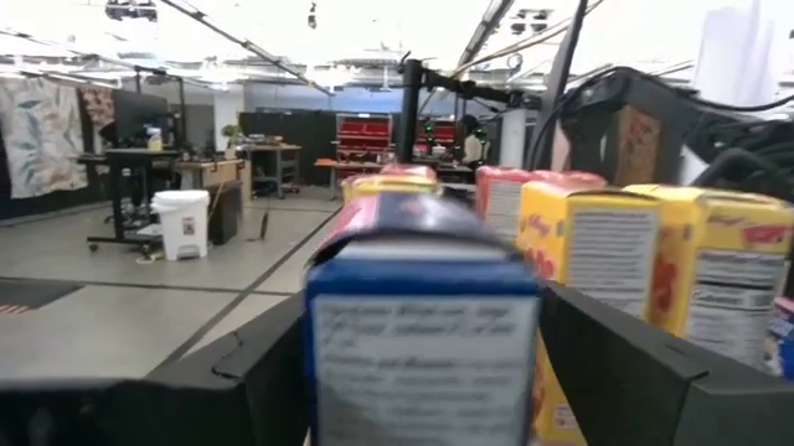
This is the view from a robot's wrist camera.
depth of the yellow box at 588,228 approximately 17.7 centimetres
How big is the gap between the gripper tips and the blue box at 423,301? approximately 3.5 centimetres
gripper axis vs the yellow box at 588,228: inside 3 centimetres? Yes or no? no
